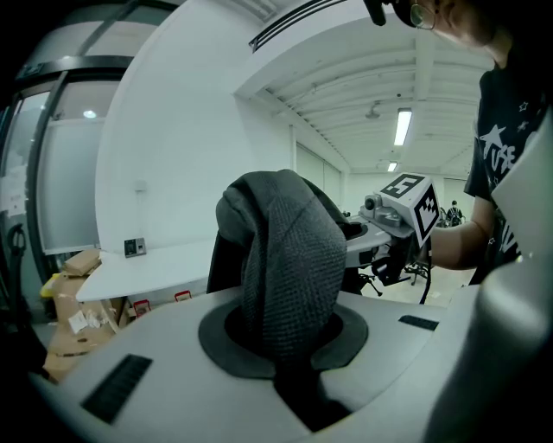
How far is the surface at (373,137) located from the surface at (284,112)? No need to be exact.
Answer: 2.3 m
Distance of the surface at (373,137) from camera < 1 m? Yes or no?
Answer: No
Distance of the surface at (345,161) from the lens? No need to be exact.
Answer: 4.4 m
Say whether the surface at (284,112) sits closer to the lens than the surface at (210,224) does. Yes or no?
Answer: No
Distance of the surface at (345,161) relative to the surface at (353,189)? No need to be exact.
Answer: 1.2 m
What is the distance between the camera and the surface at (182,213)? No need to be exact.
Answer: 1.0 m
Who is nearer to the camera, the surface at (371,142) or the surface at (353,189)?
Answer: The surface at (371,142)
